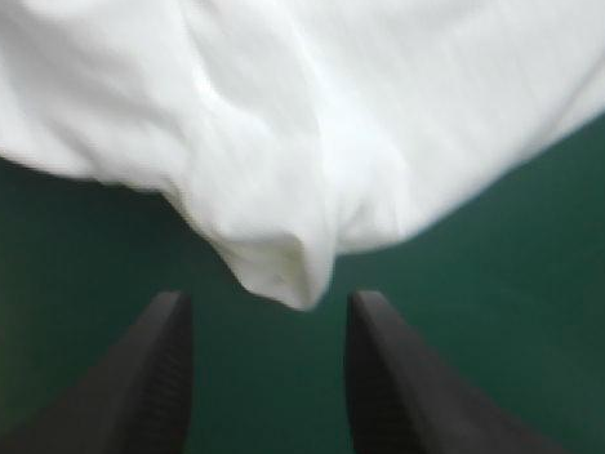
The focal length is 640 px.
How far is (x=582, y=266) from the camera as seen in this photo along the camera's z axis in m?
0.276

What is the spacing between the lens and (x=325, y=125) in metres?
0.223

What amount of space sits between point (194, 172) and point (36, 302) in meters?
0.079

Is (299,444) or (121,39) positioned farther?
(299,444)

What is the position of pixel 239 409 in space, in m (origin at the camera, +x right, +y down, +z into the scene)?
(-0.025, 0.070, 0.255)

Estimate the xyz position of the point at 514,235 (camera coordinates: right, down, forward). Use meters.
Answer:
(0.085, 0.003, 0.266)

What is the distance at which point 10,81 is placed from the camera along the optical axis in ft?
0.640

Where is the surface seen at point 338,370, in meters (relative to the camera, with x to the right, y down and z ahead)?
(0.014, 0.057, 0.261)

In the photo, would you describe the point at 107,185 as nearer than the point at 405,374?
No

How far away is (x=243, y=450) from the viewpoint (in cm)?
25.9

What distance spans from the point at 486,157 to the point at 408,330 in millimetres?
159

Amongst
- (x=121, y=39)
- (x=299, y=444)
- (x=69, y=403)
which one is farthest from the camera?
(x=299, y=444)

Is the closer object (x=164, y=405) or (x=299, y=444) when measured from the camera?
(x=164, y=405)

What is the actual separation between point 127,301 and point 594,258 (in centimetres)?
19.0

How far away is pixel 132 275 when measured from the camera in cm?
23.5

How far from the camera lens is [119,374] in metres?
0.087

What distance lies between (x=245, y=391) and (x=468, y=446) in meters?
0.190

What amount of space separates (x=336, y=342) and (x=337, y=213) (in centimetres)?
6.7

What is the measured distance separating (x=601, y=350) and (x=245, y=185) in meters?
0.177

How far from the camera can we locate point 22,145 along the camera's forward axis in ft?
0.647

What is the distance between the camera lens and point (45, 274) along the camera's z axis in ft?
0.746

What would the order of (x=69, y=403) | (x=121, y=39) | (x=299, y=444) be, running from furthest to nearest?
(x=299, y=444), (x=121, y=39), (x=69, y=403)

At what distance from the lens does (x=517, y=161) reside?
0.835ft
